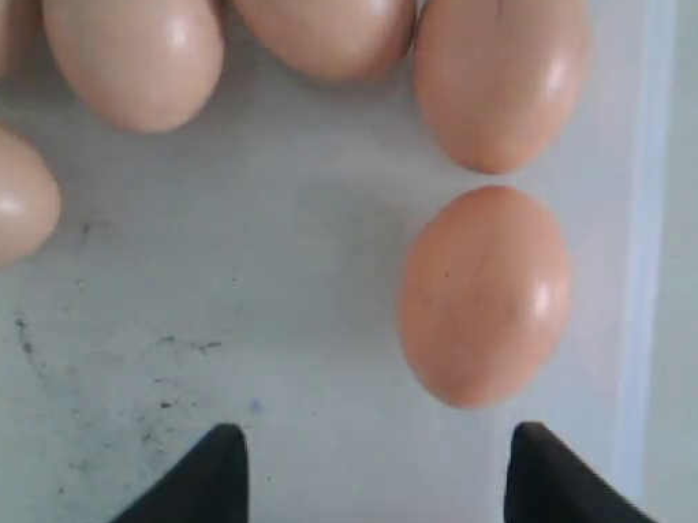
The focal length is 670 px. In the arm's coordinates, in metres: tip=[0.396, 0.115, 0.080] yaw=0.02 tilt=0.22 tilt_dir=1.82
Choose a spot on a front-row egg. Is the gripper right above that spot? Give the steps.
Front-row egg: at (4, 197)
Going straight down, the gripper lands at: (390, 367)
Gap right in the image ≈ -0.089 m
Gap up in the image ≈ 0.047 m
Image right, in the arm's axes = (cos(yaw), sin(yaw)) = (cos(0.02), sin(0.02)) = (1.000, 0.020)
Image up, in the arm's axes = (-sin(yaw), cos(yaw)) = (-0.020, 1.000)
Move = gap right · image right + gap up · image up = -0.089 · (1.000, 0.020) + 0.047 · (-0.020, 1.000) = (-0.090, 0.045) m
New position = tip + move = (0.396, 0.115) + (-0.090, 0.045) = (0.306, 0.160) m
Distance to move = √((-0.090)² + 0.045²) = 0.101 m
Lined up (within 0.02 m)? 0.101 ≥ 0.02, so no
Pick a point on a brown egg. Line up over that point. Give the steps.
Brown egg: at (335, 37)
Going straight down, the gripper lands at: (390, 367)
Gap right in the image ≈ -0.013 m
Gap up in the image ≈ 0.083 m
Image right, in the arm's axes = (cos(yaw), sin(yaw)) = (cos(0.02), sin(0.02)) = (1.000, 0.020)
Image up, in the arm's axes = (-sin(yaw), cos(yaw)) = (-0.020, 1.000)
Move = gap right · image right + gap up · image up = -0.013 · (1.000, 0.020) + 0.083 · (-0.020, 1.000) = (-0.015, 0.083) m
New position = tip + move = (0.396, 0.115) + (-0.015, 0.083) = (0.381, 0.198) m
Distance to move = √((-0.015)² + 0.083²) = 0.084 m
Lined up to begin with (within 0.02 m)? 0.084 ≥ 0.02, so no
